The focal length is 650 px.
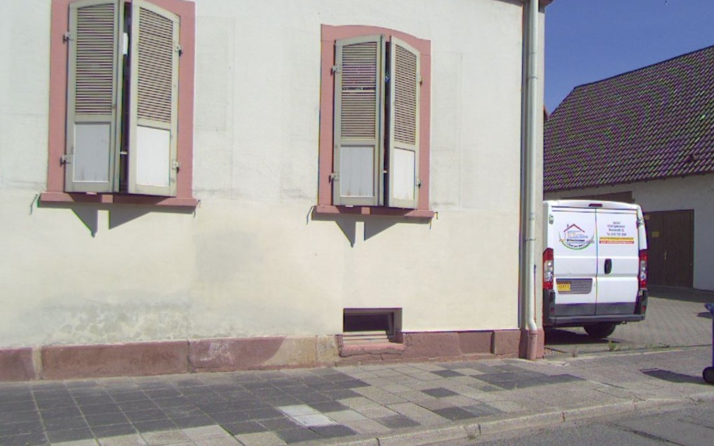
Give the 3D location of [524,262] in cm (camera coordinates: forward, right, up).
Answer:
(837, 213, -49)

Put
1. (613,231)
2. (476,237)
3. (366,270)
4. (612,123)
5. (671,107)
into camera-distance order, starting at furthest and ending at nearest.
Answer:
(612,123) → (671,107) → (613,231) → (476,237) → (366,270)

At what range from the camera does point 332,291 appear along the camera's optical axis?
743cm

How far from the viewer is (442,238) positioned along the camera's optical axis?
26.3 feet

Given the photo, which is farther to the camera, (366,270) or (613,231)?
(613,231)

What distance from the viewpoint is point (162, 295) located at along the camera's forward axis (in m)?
6.69

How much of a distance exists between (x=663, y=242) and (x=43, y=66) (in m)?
22.2

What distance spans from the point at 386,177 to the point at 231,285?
211 centimetres

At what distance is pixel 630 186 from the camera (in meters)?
24.9

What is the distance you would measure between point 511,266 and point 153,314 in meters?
4.48

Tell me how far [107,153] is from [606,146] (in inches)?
957

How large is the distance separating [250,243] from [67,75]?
8.03ft

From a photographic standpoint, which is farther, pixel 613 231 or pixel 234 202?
pixel 613 231

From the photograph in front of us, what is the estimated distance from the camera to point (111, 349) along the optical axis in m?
6.34

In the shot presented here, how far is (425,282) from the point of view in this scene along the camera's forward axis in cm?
795

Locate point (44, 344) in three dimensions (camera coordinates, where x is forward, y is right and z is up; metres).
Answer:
(6.17, -3.06, -1.14)

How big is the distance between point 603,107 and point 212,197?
2725 centimetres

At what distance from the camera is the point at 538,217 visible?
1006 cm

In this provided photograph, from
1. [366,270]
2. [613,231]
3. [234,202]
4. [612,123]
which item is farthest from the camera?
[612,123]

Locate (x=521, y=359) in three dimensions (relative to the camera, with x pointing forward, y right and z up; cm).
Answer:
(804, 202, -162)

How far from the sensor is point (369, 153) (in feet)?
24.2

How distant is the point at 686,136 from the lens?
23505 millimetres
